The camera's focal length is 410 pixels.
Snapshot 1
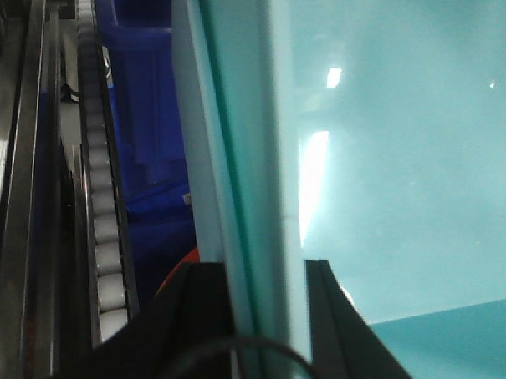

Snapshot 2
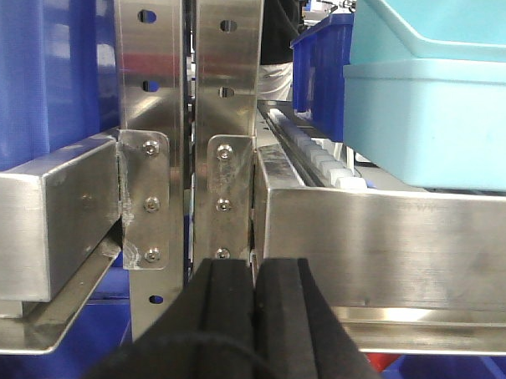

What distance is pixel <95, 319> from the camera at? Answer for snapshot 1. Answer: 373 mm
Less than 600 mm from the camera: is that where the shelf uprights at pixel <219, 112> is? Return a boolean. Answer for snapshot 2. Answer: true
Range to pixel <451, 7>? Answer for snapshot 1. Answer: 216 mm
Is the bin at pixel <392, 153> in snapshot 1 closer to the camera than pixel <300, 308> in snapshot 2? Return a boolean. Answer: false
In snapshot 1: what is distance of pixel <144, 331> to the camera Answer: 77 mm
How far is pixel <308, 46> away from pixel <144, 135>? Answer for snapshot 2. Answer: 502 mm
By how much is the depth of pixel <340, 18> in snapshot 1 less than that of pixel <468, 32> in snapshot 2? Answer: 333 mm
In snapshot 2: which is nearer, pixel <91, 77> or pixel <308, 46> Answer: pixel <91, 77>
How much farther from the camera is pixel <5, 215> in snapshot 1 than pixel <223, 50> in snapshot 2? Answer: 61 mm
